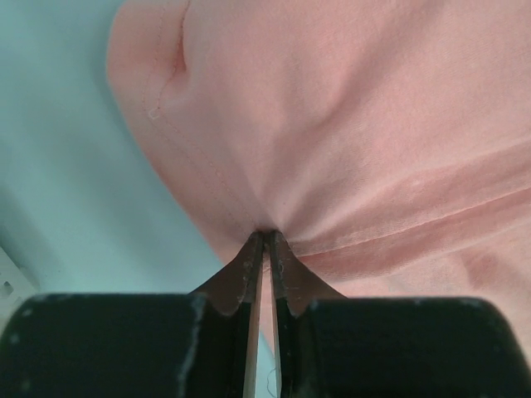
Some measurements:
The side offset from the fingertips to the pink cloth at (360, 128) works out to 35 millimetres to the right.
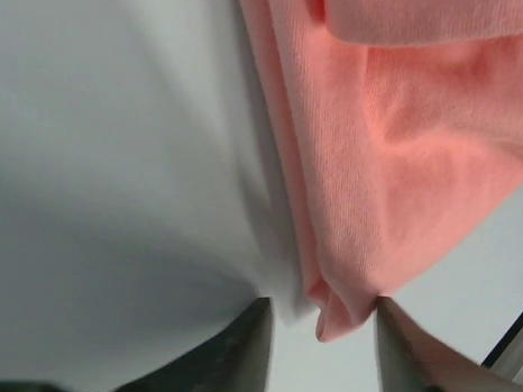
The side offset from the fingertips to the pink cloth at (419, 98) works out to 28 millimetres to the right.
